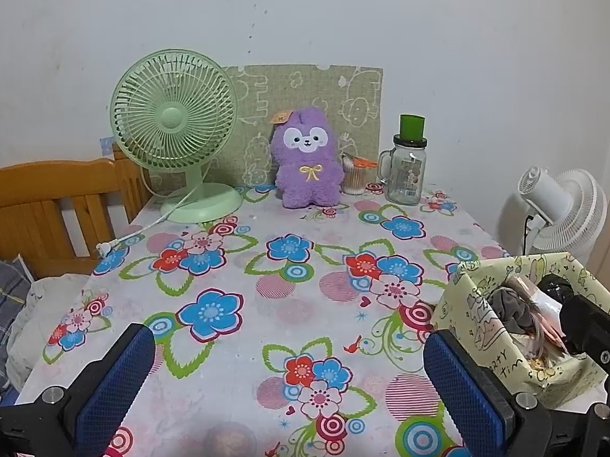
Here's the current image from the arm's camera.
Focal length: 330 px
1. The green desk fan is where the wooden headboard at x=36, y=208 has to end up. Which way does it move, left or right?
Right
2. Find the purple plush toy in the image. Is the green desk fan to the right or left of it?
Left
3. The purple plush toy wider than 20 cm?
No
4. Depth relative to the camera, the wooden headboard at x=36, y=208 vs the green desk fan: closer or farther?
Farther
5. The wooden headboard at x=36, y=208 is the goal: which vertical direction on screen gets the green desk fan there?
Down
